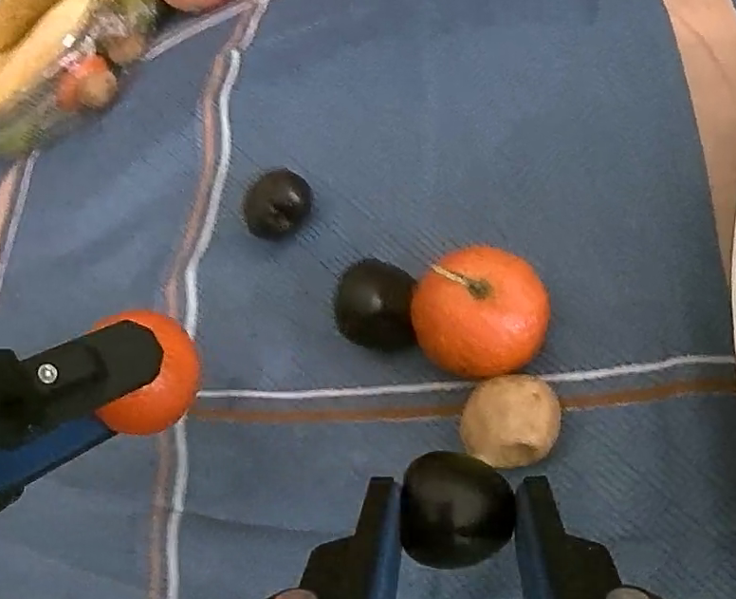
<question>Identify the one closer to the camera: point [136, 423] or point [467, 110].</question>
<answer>point [136, 423]</answer>
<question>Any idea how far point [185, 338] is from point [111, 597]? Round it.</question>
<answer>12 centimeters</answer>
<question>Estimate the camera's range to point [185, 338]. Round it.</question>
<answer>17 centimeters</answer>
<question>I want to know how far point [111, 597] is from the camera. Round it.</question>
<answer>19 centimeters</answer>
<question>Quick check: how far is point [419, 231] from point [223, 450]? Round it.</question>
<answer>10 centimeters</answer>
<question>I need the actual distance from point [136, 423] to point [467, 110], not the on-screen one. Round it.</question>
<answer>15 centimeters</answer>
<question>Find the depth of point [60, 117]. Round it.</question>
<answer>33 centimeters</answer>
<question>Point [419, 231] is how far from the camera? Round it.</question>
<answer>18 centimeters</answer>
